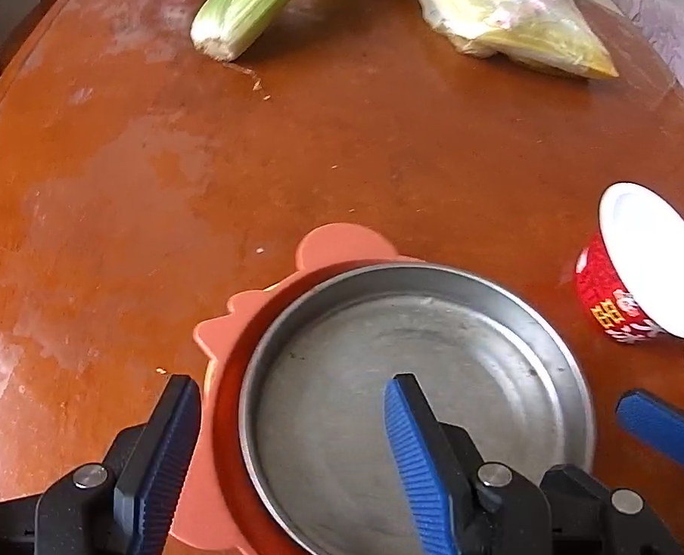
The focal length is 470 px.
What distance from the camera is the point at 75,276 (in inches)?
8.22

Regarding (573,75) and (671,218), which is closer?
(671,218)

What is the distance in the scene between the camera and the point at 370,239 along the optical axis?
219 millimetres

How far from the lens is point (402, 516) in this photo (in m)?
0.152

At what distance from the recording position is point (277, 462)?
15.1 cm

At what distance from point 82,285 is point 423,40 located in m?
0.349

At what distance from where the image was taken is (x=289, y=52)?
33.0cm

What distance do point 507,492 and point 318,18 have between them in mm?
397

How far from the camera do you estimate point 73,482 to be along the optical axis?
0.069m

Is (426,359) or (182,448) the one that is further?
(426,359)

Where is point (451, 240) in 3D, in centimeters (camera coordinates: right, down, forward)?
(6.5, -2.2, 27.2)

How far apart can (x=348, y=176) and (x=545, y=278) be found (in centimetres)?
13.9

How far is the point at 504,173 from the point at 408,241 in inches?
4.21

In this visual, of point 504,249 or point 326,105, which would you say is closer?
point 504,249

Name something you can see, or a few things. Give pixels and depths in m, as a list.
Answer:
- yellow bag [514, 17]: 0.334 m
- shallow steel dish [327, 418]: 0.170 m

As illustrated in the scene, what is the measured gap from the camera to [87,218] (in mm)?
226

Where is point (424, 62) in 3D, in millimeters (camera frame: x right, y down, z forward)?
(73, -182, 363)

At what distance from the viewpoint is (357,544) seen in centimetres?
14.0
